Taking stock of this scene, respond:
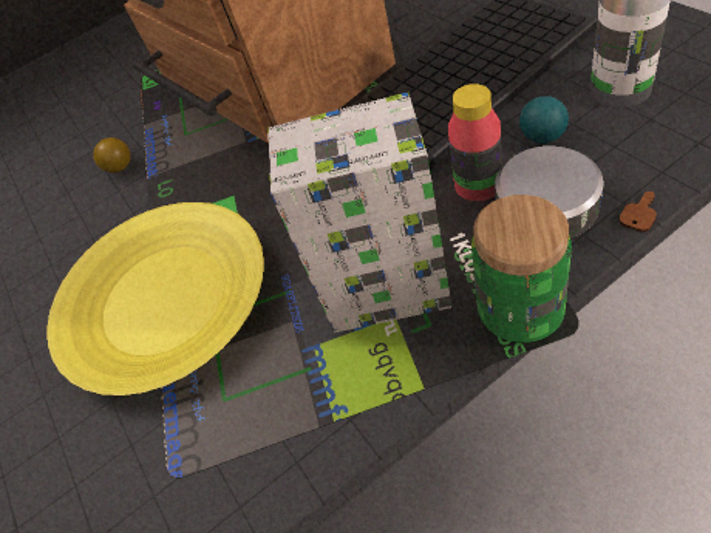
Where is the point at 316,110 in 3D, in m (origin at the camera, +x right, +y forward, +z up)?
(-0.043, 0.641, 0.169)

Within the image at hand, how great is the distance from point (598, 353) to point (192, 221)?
820 millimetres

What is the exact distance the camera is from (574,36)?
24.88 inches

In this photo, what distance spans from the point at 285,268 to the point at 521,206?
9.04 inches

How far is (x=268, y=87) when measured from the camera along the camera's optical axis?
0.579 metres

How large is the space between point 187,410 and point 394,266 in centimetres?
20.3

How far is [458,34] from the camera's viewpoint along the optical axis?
672mm

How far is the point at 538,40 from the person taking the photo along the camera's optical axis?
25.19 inches

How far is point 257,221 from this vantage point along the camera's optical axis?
587mm

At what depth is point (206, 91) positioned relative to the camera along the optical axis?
0.667 metres

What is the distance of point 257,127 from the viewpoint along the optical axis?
0.626 m

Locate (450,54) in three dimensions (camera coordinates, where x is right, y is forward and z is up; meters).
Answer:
(0.105, 0.653, 0.234)

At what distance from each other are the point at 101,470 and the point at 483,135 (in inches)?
15.67

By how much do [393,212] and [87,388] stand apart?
293mm

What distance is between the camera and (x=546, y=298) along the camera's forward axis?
40.5cm

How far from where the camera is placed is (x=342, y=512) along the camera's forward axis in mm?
1037

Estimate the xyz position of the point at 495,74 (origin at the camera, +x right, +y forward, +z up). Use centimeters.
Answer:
(14.6, 61.8, 20.0)
